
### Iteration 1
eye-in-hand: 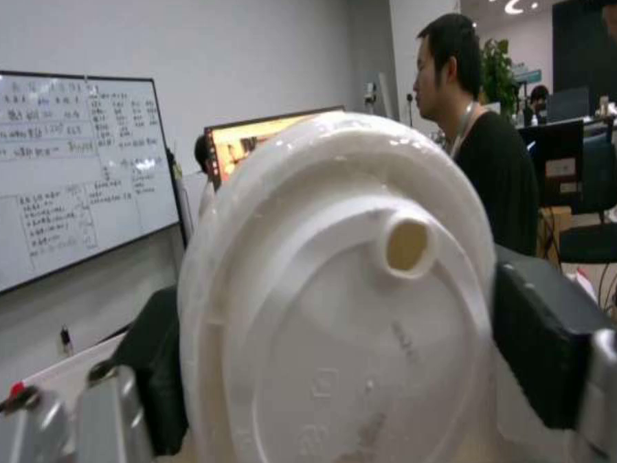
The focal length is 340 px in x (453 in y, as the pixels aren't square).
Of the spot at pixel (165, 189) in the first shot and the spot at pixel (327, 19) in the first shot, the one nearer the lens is the spot at pixel (165, 189) in the first shot.

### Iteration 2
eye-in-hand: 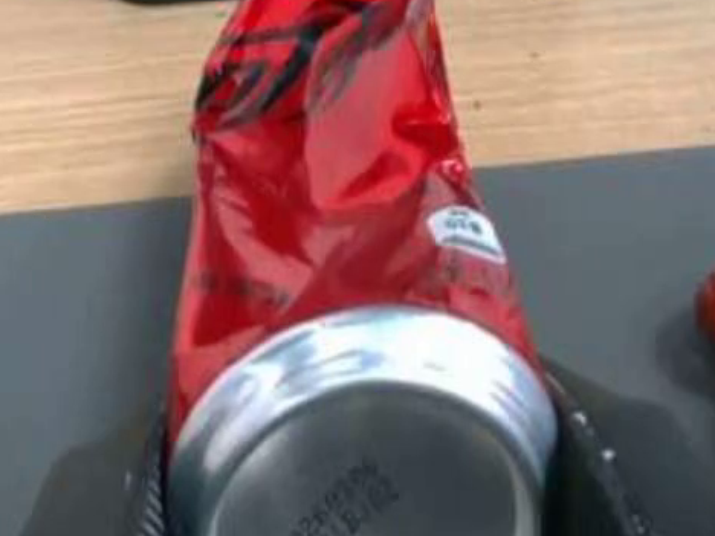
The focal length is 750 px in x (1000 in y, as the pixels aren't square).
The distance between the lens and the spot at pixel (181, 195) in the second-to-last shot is 289cm.
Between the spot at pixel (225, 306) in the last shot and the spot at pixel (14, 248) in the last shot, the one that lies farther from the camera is the spot at pixel (14, 248) in the last shot.
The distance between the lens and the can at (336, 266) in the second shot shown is 11cm.
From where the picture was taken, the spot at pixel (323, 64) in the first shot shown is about 529cm away.
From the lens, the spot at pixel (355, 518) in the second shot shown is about 10cm away.
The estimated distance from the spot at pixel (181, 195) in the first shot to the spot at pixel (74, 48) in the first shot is 106cm.
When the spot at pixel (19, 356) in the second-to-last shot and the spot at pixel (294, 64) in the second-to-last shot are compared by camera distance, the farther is the spot at pixel (294, 64) in the second-to-last shot.
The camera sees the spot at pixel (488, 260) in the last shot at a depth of 12cm.
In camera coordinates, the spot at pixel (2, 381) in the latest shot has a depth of 16cm.
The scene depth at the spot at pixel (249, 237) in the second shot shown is 12cm.
